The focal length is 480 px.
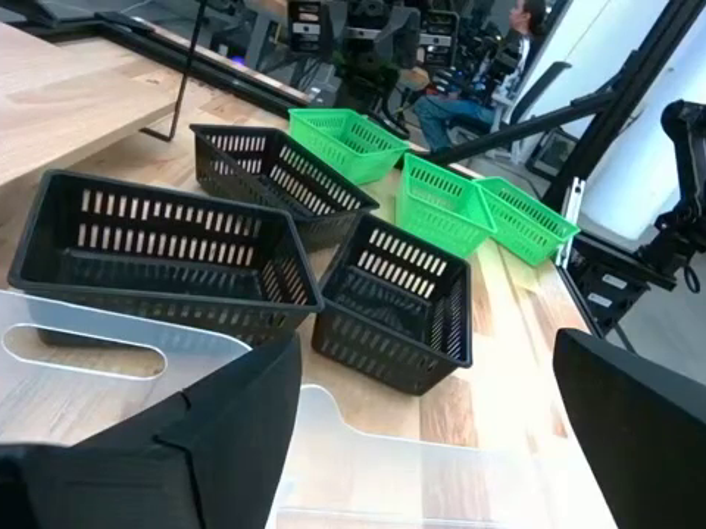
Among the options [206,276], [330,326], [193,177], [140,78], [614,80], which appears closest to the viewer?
[330,326]

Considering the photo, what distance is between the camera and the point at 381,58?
0.487 meters

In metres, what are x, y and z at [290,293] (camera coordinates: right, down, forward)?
(-0.041, 0.019, 0.324)

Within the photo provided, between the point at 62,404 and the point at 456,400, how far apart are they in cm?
25.2

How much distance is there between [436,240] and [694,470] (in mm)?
494

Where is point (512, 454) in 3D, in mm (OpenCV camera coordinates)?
(114, 135, 329)

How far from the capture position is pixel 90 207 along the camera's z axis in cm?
32.3

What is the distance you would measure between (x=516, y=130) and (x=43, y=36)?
65.2 centimetres

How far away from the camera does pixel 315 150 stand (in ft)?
1.856

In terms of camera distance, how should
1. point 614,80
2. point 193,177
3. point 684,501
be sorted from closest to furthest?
point 684,501
point 193,177
point 614,80

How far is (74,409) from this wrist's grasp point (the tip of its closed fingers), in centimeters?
21.2

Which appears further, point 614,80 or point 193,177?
point 614,80

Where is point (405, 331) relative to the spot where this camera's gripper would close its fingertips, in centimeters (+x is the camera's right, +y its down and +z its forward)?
(2.7, 3.7, 29.4)

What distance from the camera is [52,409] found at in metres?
0.239

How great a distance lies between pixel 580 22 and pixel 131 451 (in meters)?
4.064

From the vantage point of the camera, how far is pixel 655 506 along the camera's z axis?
69mm

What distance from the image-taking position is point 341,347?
0.327 m

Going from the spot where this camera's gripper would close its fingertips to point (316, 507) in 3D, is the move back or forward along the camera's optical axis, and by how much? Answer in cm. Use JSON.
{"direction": "forward", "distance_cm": 13.8}

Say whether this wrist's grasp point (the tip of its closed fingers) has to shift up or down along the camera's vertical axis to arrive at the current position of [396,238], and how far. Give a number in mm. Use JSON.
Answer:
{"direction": "up", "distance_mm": 44}

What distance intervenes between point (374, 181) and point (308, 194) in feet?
0.602

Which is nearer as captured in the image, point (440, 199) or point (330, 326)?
point (330, 326)

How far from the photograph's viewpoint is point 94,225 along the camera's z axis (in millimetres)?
330

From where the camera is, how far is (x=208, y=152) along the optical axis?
43.8 centimetres

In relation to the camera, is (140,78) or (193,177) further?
(140,78)

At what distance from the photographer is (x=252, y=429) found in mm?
78

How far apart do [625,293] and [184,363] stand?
0.846 m

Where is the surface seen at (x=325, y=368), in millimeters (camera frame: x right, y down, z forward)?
(-18, 72, 332)
